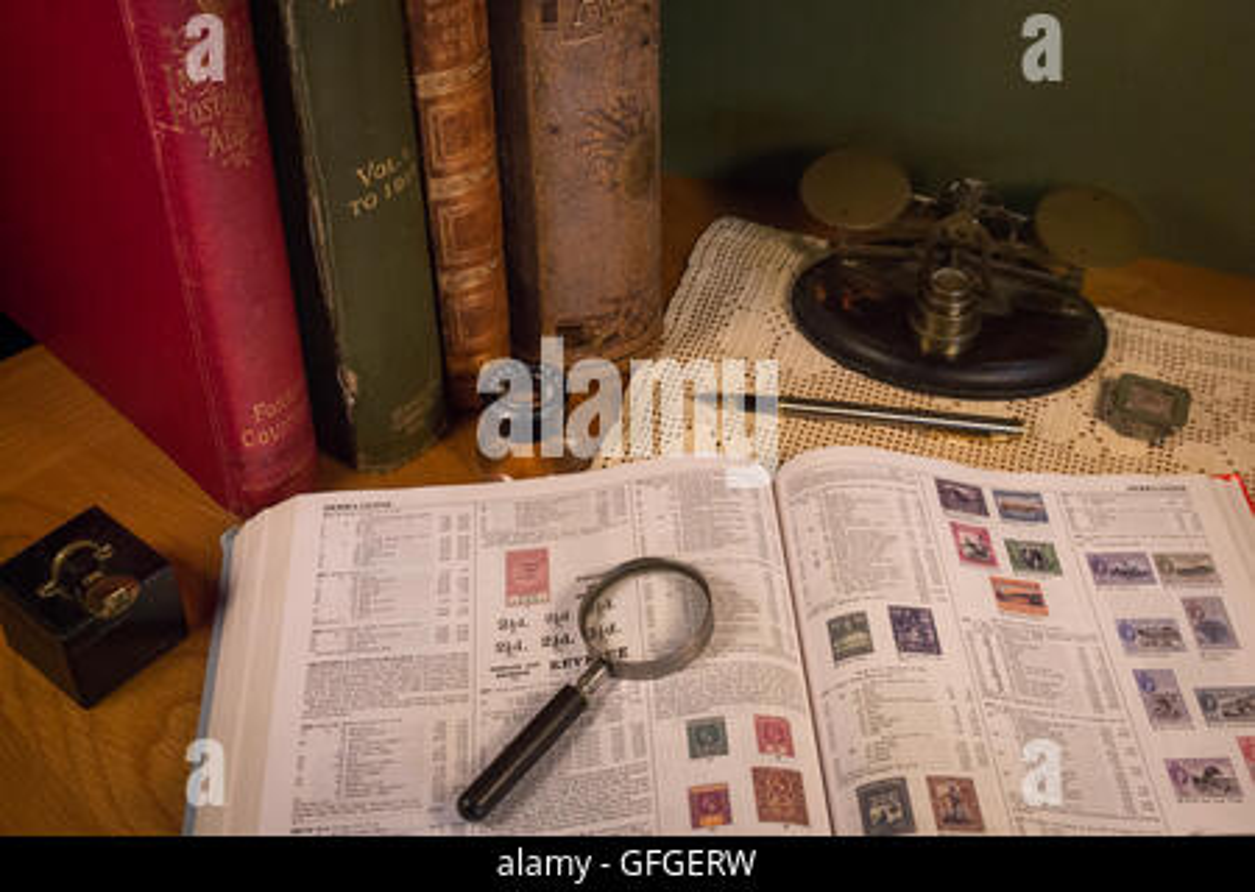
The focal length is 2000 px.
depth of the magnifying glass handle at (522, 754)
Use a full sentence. Seen from the camera, the magnifying glass handle at (522, 754) lies at a depth of 0.69 meters.
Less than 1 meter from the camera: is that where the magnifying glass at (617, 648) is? Yes.
